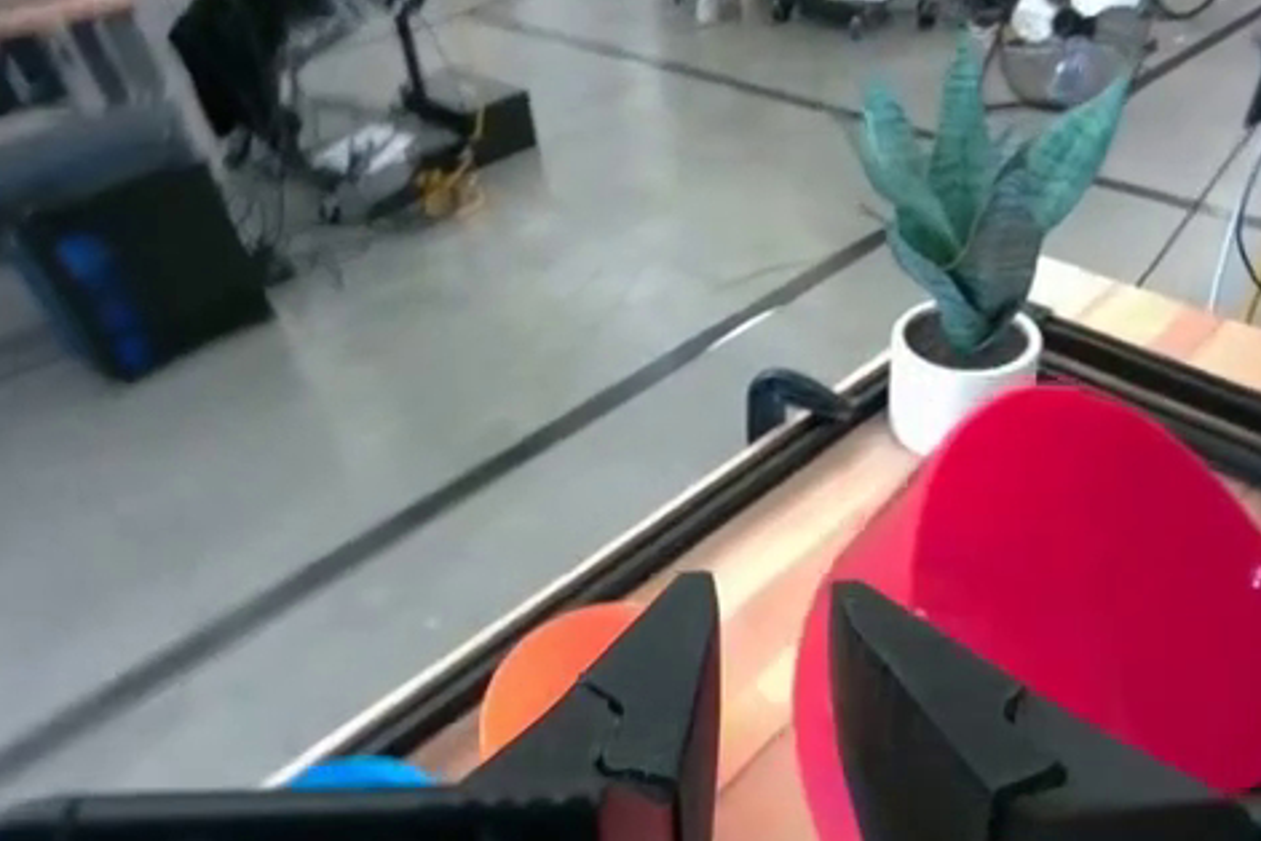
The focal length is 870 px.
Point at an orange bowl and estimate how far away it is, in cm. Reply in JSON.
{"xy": [547, 660], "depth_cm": 44.8}
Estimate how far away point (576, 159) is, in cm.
333.7
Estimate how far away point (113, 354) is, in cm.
231.8
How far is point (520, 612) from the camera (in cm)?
49.8
